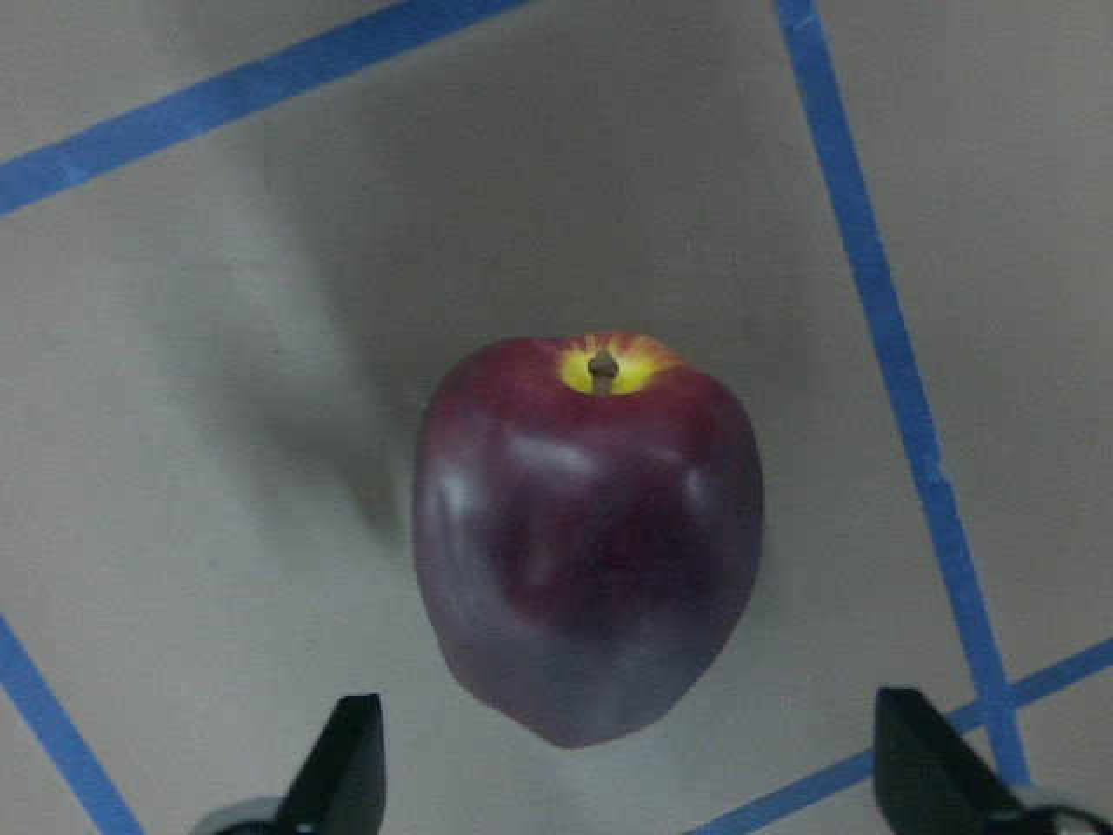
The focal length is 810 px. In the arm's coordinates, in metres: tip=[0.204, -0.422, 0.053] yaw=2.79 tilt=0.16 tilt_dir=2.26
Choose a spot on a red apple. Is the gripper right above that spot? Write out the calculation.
Red apple: at (588, 479)
Spot straight below the gripper: (623, 710)
Error right in the picture: about -0.006 m
Error up in the picture: about 0.049 m
Picture right, in the arm's axes = (cos(yaw), sin(yaw)) = (cos(2.79), sin(2.79)) = (-0.939, 0.344)
Picture up, in the arm's axes = (-sin(yaw), cos(yaw)) = (-0.344, -0.939)
Move = error right * picture right + error up * picture up = -0.006 * (-0.939, 0.344) + 0.049 * (-0.344, -0.939) = (-0.011, -0.048) m
Target = tip + move = (0.204, -0.422) + (-0.011, -0.048) = (0.193, -0.470) m
Length of the move = sqrt((-0.011)^2 + (-0.048)^2) = 0.049 m
Lined up (within 0.02 m)? 0.049 >= 0.02, so no
